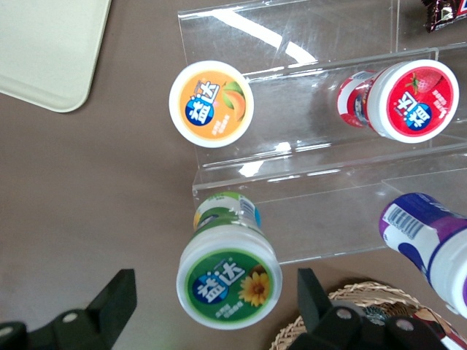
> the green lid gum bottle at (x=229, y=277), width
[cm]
5.1 centimetres.
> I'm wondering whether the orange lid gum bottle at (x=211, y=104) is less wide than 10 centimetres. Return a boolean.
True
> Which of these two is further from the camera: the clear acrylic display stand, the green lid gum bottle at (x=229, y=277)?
The clear acrylic display stand.
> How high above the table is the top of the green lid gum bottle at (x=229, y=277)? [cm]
23.2 centimetres.
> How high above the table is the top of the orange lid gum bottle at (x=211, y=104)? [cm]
17.2 centimetres.
